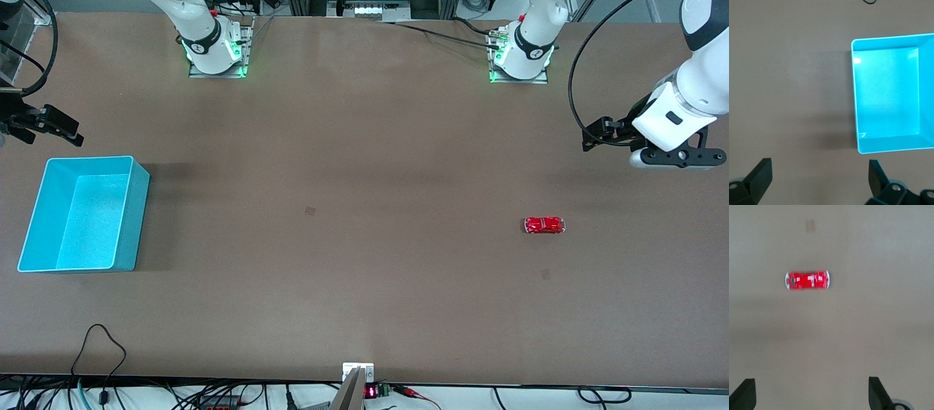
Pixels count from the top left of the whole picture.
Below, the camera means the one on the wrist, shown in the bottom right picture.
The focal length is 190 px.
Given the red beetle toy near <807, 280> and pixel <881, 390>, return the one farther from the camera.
the red beetle toy near <807, 280>
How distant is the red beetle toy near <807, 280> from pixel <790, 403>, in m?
0.405 m
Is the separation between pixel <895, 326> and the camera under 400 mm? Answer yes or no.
no
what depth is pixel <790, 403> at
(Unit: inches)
24.1 in
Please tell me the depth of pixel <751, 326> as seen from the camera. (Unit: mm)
548 mm
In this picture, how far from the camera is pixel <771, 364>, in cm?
57.8 cm
